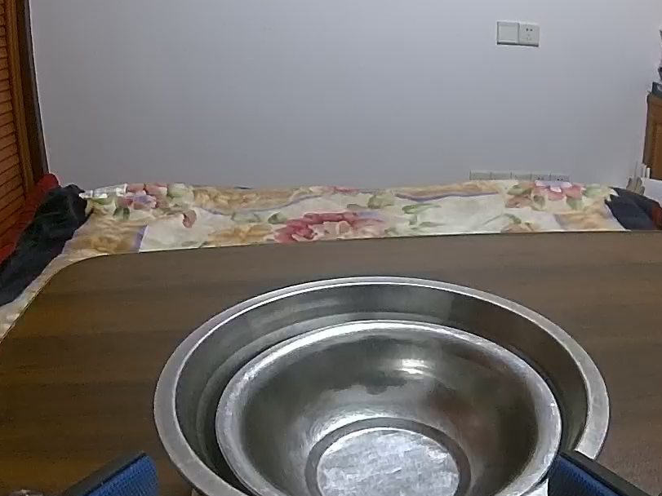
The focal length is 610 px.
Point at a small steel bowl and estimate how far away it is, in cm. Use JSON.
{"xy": [390, 422], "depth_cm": 28.1}
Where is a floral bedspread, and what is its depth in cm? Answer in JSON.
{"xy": [149, 217], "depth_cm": 134.5}
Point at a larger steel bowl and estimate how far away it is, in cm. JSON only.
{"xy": [222, 345], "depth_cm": 27.3}
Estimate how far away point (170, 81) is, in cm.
203.3
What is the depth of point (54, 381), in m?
0.360
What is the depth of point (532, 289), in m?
0.469
